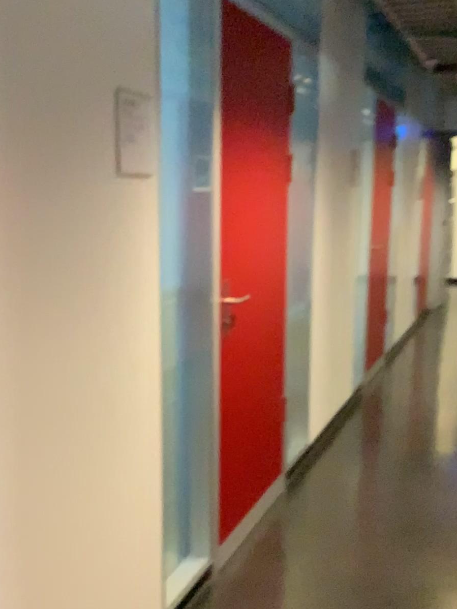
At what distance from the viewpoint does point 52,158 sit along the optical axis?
6.09 feet

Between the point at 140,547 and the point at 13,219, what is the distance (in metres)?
1.14

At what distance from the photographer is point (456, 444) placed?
189 inches

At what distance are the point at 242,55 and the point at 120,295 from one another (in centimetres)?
140

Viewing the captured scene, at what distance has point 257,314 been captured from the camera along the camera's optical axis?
3162mm

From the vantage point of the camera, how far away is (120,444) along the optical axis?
2.28m

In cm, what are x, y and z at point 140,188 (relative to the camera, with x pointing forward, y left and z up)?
(227, 24, 32)

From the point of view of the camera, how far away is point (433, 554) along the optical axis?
3.29 m

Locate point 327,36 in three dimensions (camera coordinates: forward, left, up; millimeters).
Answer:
(3806, -446, 1215)

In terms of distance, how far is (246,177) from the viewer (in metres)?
3.13

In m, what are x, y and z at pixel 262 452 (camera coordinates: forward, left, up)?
(3.30, -0.14, -0.60)

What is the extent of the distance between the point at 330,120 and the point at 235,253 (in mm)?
1114

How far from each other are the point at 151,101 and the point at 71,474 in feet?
3.52

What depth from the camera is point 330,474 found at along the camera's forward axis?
4.37m

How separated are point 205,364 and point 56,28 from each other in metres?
1.49

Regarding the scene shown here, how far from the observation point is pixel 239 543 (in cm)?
335

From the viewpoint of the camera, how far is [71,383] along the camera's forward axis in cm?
195
